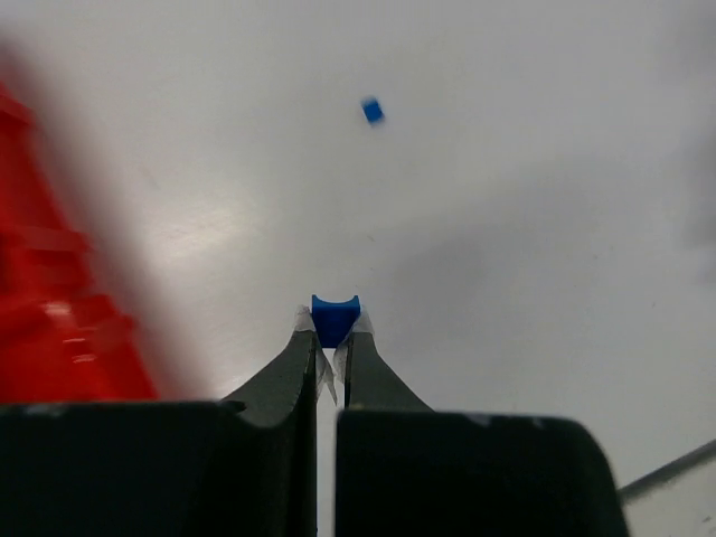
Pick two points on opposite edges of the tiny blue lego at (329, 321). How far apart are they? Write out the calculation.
Actual size ≈ 1.3 cm
Edges: (313, 321), (355, 321)
Size in the image = 355 - 313 = 42 px
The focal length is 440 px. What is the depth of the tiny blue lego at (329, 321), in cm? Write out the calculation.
Depth = focal length * actual size / size in the image = 440 * 1.3 / 42 = 13.6 cm
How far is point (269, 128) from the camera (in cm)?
31.5
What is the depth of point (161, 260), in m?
0.31
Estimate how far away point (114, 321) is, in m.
0.28
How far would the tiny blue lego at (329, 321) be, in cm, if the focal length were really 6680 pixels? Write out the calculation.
Depth = focal length * actual size / size in the image = 6680 * 1.3 / 42 = 206.8 cm
